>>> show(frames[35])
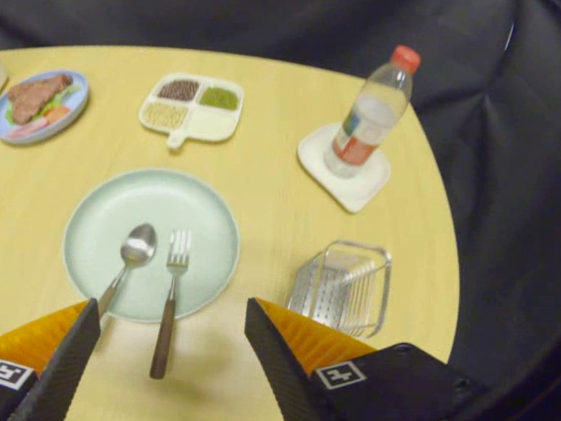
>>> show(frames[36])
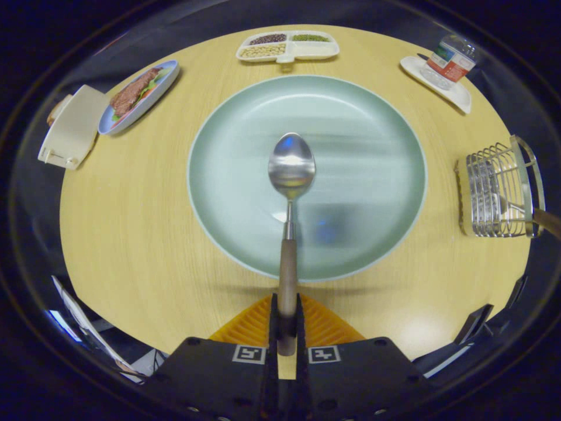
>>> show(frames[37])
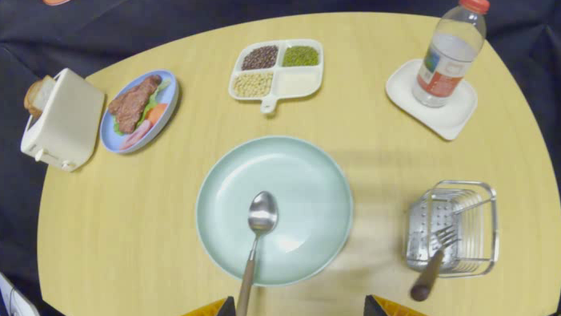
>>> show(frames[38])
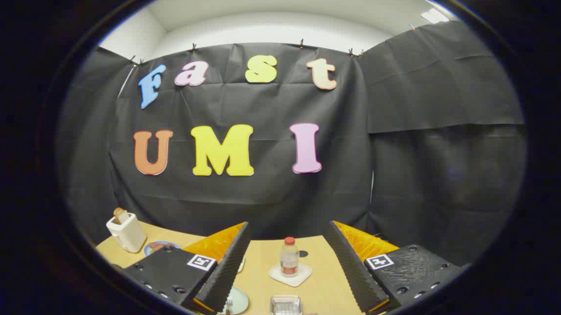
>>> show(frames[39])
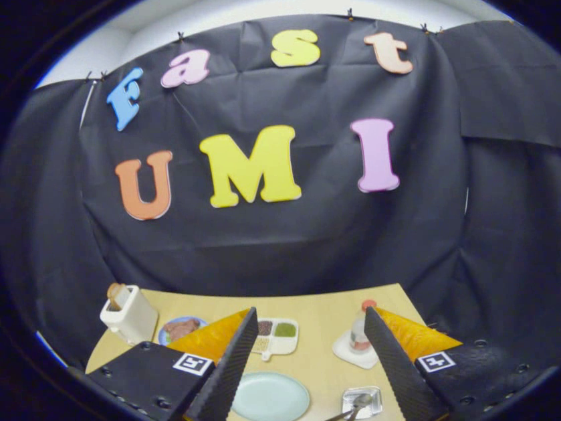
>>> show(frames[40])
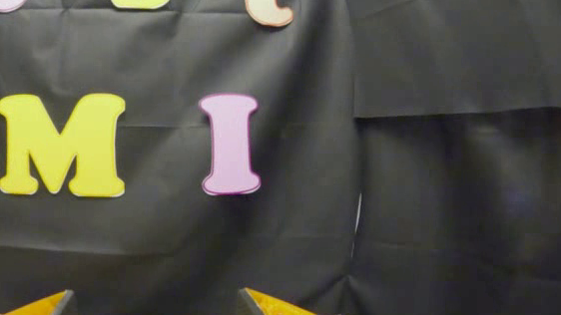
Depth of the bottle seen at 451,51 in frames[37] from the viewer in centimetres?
~22.8 centimeters

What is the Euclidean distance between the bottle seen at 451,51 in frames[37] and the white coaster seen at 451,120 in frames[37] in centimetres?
~13.8 centimeters

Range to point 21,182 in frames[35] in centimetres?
~28.8 centimeters

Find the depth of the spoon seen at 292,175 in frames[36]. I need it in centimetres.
~14.6 centimeters

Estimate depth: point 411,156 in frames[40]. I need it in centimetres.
~86.9 centimeters

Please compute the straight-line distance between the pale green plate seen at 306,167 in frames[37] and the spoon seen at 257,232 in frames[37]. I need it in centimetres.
~11.4 centimeters

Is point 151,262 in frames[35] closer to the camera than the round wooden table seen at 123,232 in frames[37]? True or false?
true

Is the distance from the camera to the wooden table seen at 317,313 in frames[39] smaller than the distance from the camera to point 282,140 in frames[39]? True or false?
true

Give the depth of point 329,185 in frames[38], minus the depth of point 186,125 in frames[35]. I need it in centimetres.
46.7 centimeters

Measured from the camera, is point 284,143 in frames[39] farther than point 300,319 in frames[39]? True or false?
true

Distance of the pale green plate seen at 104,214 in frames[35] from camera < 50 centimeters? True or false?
true

